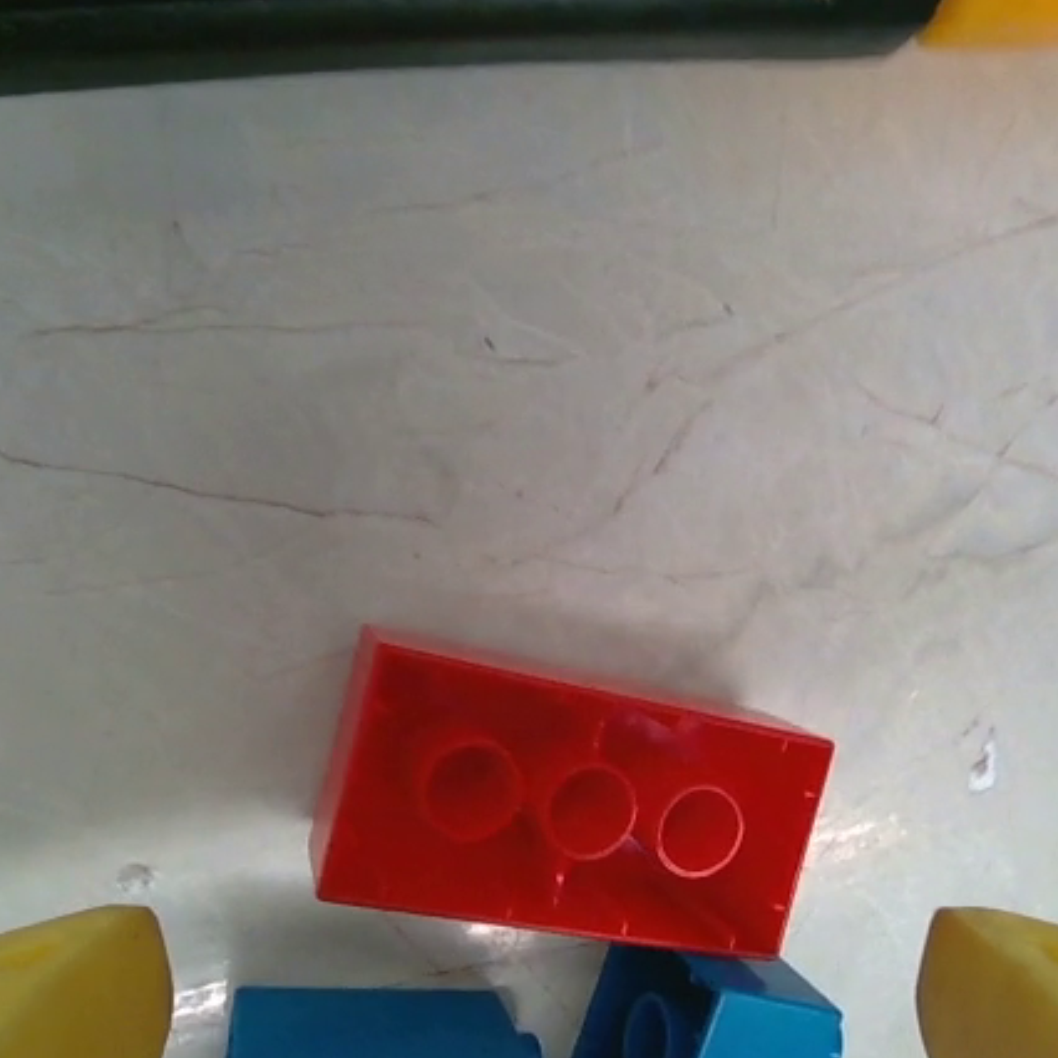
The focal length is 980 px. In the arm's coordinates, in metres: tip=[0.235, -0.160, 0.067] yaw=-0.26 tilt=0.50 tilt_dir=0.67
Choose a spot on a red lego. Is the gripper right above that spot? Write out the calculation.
Red lego: pixel (572, 798)
Going straight down, the gripper lands at: (469, 862)
Gap right in the image ≈ 0.014 m
Gap up in the image ≈ 0.007 m
Image right, in the arm's axes = (cos(yaw), sin(yaw)) = (cos(-0.26), sin(-0.26)) = (0.966, -0.257)
Image up, in the arm's axes = (-sin(yaw), cos(yaw)) = (0.257, 0.966)
Move = gap right × image right + gap up × image up = 0.014 × (0.966, -0.257) + 0.007 × (0.257, 0.966) = (0.015, 0.003) m
New position = tip + move = (0.235, -0.160) + (0.015, 0.003) = (0.250, -0.157) m
Length of the move = √(0.015² + 0.003²) = 0.015 m
Lined up (within 0.02 m)? 0.015 < 0.02, so yes
